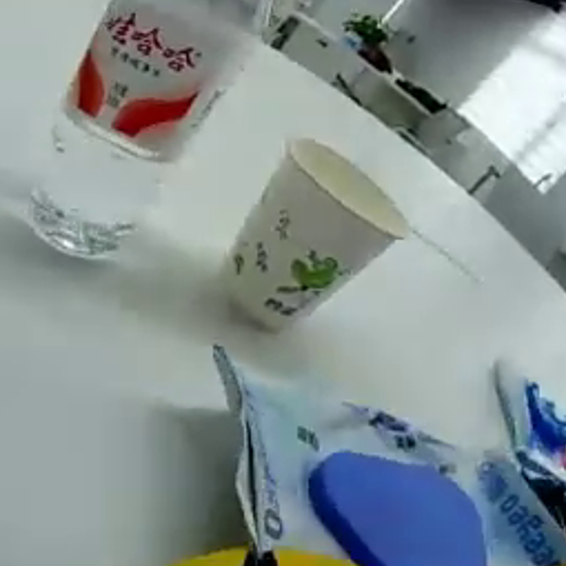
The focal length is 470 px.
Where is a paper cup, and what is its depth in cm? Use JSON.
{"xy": [320, 223], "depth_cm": 19.3}
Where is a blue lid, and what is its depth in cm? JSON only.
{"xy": [405, 522], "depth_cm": 18.1}
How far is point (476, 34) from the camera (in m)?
4.086
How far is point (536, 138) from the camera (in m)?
3.135
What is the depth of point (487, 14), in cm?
401.6
